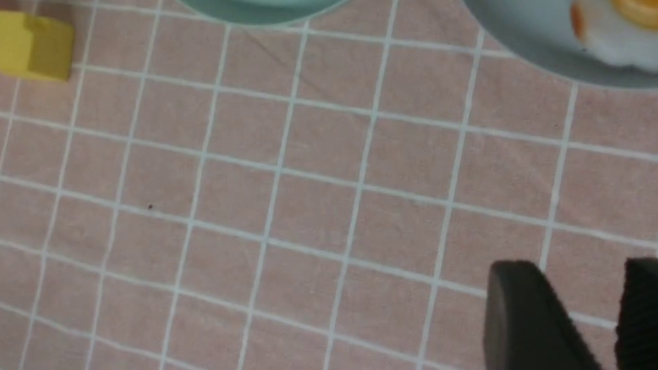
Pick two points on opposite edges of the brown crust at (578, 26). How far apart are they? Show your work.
Real size ≈ 1.9 cm
Endpoints: (573, 3), (582, 41)
Size in pixels = √((582 − 573)² + (41 − 3)²) = 39 px
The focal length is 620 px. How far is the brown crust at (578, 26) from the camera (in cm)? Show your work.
Distance = focal length × real size ÷ size in pixels = 620 × 1.9 ÷ 39 = 30.2 cm
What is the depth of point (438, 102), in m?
0.321
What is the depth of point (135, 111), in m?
0.380
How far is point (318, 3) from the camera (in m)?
0.339
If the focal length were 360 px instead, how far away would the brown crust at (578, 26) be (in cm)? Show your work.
Distance = focal length × real size ÷ size in pixels = 360 × 1.9 ÷ 39 = 17.5 cm
